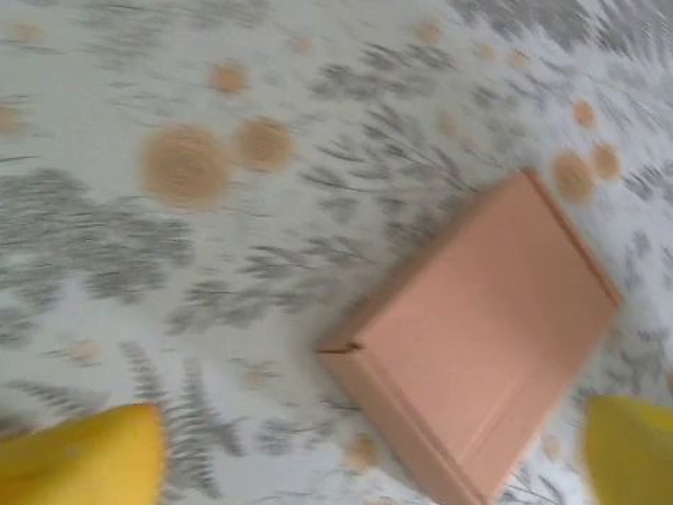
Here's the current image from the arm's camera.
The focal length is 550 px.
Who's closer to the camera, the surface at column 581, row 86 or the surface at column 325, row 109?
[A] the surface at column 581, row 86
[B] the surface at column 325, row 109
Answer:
B
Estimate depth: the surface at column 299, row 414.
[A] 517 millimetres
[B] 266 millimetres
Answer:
B
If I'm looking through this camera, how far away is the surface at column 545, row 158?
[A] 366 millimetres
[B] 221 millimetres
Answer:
A
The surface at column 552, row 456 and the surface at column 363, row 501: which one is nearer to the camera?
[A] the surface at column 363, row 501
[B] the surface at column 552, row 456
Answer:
A
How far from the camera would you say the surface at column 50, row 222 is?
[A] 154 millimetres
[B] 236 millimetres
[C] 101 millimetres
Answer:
B
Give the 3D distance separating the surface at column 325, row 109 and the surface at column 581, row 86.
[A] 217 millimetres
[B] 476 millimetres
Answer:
A
